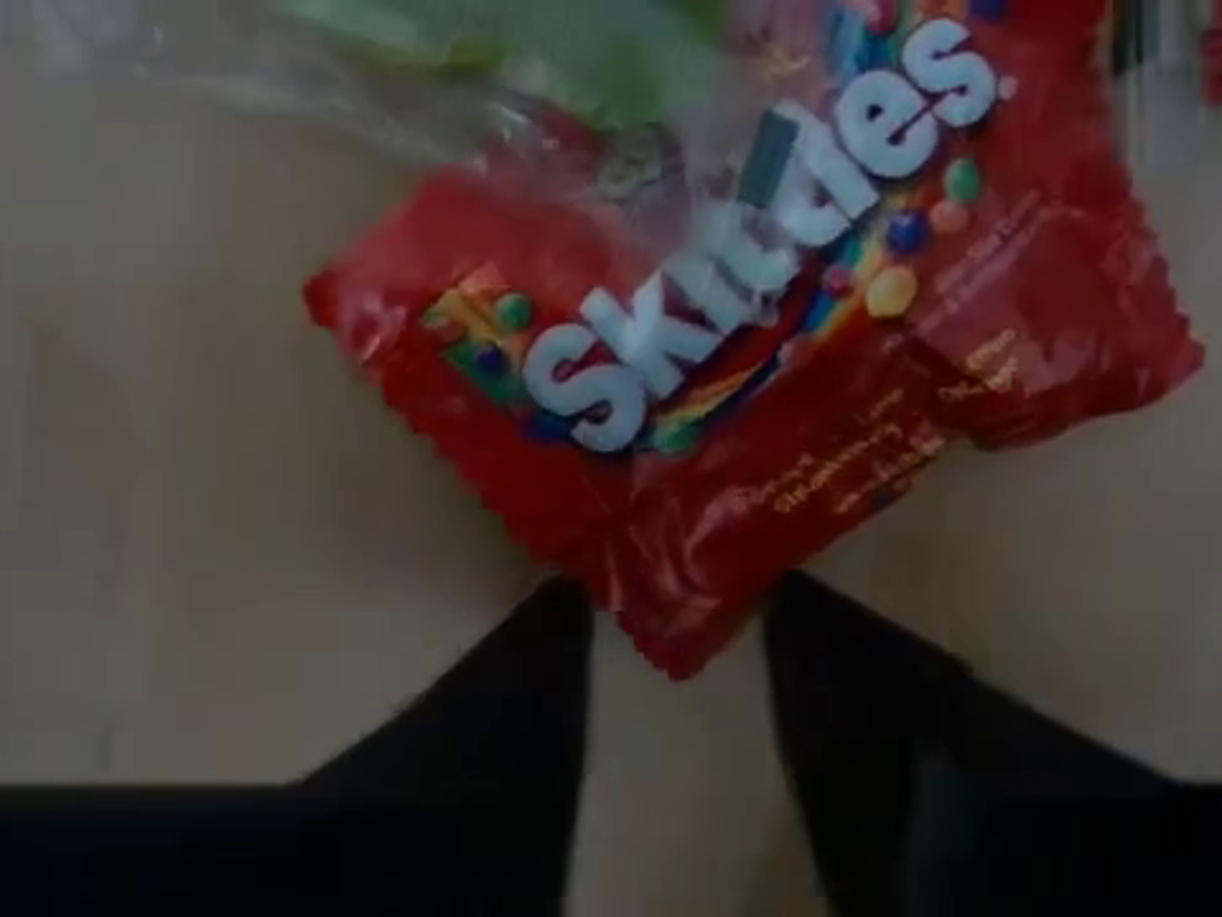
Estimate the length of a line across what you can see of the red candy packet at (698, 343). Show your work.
True size ≈ 7.5 cm
Opposite edges: (469, 479), (1102, 104)
Apparent size = √((1102 − 469)² + (479 − 104)²) = 736 px
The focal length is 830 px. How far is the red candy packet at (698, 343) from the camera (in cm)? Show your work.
Distance = focal length × true size / apparent size = 830 × 7.5 / 736 = 8.5 cm
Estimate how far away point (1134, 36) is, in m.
0.088
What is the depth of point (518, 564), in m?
0.104
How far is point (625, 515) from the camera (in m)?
0.086
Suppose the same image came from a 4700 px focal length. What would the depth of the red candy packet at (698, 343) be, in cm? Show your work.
Distance = focal length × true size / apparent size = 4700 × 7.5 / 736 = 47.9 cm
